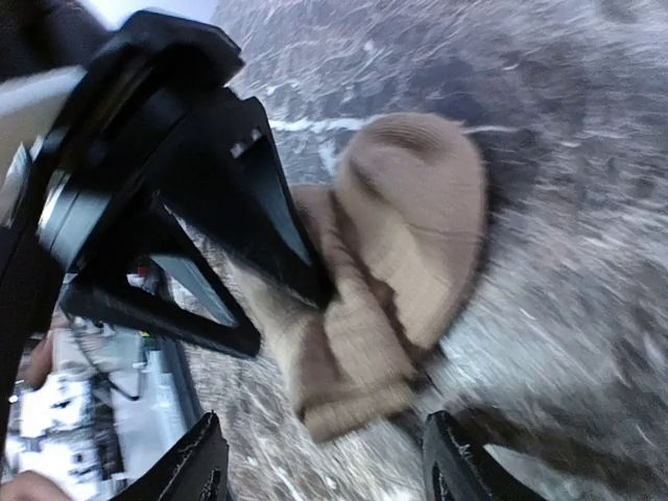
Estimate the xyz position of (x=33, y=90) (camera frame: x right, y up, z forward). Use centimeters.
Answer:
(-7.6, 4.2, 6.6)

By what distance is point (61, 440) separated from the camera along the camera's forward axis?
2084 millimetres

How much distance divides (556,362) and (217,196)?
94 mm

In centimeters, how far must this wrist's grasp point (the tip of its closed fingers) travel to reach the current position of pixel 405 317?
4.2

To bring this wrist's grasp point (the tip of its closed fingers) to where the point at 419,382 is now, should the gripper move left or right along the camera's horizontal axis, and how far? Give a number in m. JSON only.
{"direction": "right", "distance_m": 0.029}

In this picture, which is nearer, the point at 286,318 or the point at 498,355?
the point at 498,355

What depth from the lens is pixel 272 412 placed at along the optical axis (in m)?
0.17

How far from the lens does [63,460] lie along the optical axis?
6.902ft

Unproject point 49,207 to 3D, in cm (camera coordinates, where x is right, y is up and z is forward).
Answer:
(-7.6, 1.2, 7.8)

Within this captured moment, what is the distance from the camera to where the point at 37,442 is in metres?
1.94

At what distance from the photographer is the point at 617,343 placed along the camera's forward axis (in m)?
0.06

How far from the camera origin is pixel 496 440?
0.08 metres

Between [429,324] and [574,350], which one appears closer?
[574,350]

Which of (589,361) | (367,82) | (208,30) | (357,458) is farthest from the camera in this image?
(367,82)

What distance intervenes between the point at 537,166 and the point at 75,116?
0.12 m

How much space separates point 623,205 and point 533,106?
3.8 cm

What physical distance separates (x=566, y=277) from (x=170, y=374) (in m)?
0.34

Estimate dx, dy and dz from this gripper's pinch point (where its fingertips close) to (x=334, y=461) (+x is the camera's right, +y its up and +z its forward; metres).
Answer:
(0.004, -0.033, 0.034)

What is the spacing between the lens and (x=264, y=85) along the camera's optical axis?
231 mm

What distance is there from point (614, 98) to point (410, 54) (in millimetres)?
82

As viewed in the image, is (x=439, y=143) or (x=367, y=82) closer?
(x=439, y=143)

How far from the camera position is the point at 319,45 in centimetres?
18.1

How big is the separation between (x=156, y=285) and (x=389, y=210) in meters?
0.35

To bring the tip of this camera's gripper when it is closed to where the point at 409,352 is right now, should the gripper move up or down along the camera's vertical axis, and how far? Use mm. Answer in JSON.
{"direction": "up", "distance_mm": 21}

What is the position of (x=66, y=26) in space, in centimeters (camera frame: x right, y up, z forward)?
(-7.8, 6.8, 7.3)

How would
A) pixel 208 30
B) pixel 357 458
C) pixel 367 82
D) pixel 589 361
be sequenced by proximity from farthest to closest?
pixel 367 82 → pixel 357 458 → pixel 208 30 → pixel 589 361

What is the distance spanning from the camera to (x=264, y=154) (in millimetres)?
122
